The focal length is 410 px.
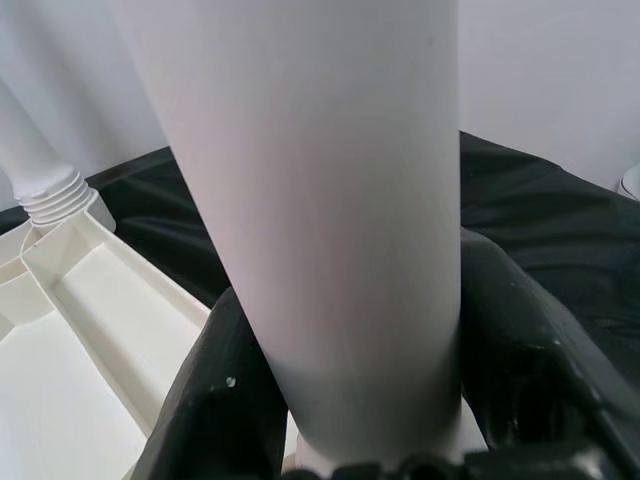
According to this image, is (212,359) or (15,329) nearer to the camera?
(212,359)

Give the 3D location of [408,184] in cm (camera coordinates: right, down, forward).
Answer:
(1.1, -0.6, 5.1)

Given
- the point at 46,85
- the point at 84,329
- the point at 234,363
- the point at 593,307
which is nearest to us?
the point at 234,363

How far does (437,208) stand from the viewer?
5.3cm

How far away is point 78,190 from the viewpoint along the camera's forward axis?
1.104 feet

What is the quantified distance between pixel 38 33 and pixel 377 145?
1.472 ft

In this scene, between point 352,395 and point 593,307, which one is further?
point 593,307

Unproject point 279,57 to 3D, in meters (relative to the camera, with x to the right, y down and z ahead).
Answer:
(-0.005, -0.020, 0.045)

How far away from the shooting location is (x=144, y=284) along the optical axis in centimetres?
29.8

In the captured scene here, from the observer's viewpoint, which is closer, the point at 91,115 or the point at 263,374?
the point at 263,374

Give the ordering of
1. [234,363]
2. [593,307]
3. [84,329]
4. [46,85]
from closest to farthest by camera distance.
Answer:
[234,363] < [593,307] < [84,329] < [46,85]

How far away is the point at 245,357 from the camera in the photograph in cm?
6.1

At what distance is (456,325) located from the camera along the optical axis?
0.063 meters

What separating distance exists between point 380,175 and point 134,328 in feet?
0.860

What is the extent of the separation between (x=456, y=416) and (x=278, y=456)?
3.2 cm

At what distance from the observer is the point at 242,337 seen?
6.4 cm

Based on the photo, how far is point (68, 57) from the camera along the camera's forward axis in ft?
1.262

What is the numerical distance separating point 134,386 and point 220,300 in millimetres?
191

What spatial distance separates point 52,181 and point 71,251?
5.8 cm

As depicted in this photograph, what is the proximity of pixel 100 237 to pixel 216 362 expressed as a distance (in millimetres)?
324

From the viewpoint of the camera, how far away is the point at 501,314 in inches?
2.30

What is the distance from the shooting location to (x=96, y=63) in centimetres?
39.5

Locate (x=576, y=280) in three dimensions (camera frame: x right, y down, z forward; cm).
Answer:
(13.4, 2.4, 21.3)
